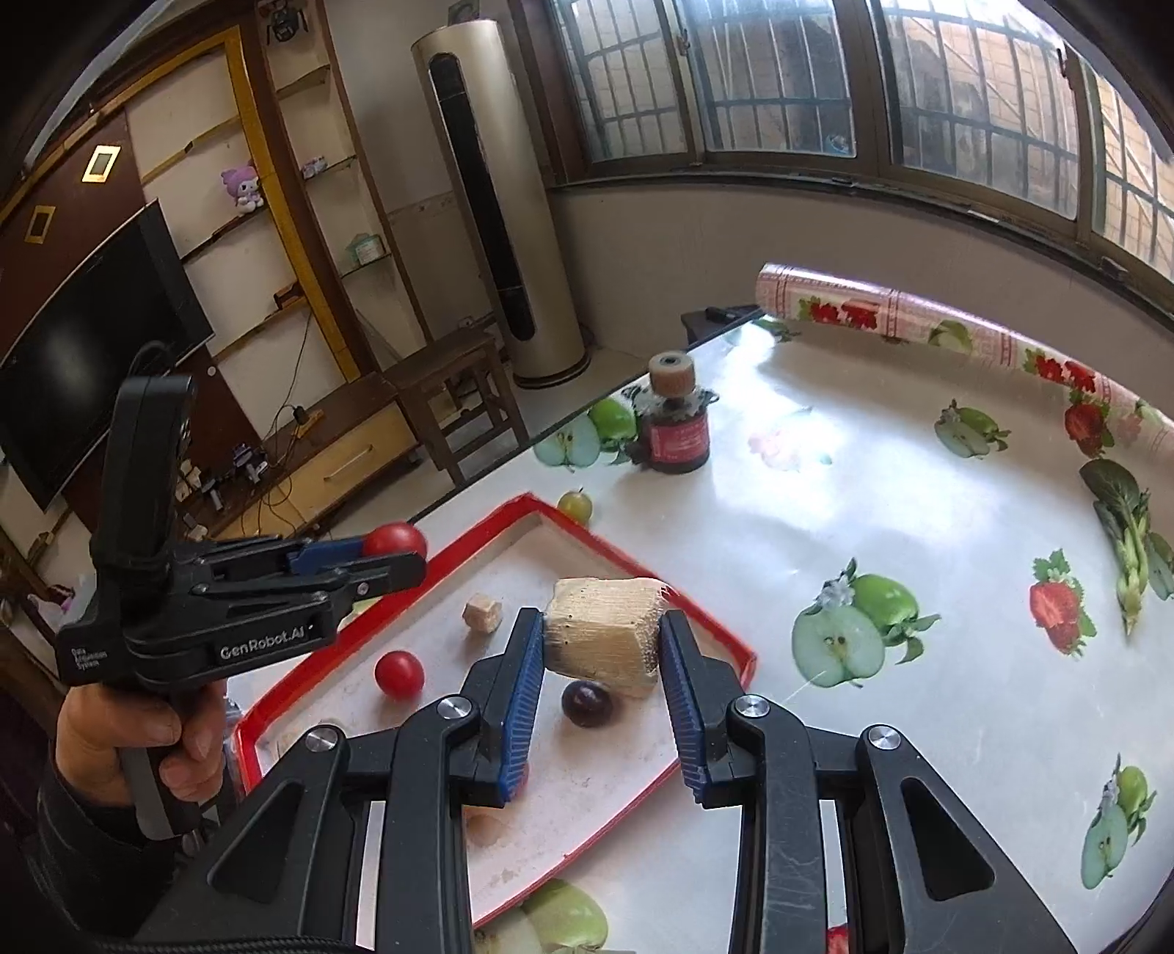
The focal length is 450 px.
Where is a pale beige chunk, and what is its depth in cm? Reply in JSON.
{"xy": [604, 630], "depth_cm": 11.0}
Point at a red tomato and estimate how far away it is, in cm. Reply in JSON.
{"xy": [400, 674], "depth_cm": 24.1}
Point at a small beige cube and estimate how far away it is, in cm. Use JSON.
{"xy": [481, 613], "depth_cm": 26.7}
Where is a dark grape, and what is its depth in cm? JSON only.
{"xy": [587, 702], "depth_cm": 21.5}
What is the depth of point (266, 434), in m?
1.632
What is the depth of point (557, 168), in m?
1.582
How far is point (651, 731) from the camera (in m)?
0.218
